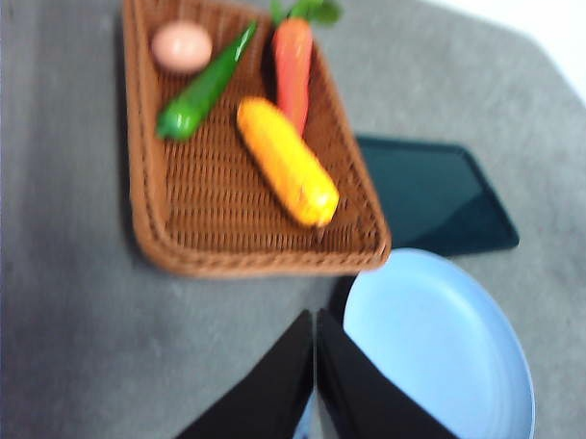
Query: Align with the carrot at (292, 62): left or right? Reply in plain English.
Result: The answer is left.
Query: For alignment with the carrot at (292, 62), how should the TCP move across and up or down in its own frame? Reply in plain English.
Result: Go 24 millimeters to the left and 62 millimeters up.
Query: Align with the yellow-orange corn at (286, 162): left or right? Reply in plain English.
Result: The answer is left.
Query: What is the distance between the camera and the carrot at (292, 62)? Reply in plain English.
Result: Roughly 431 millimeters from the viewpoint.
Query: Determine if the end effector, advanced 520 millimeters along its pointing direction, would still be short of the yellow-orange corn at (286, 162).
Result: no
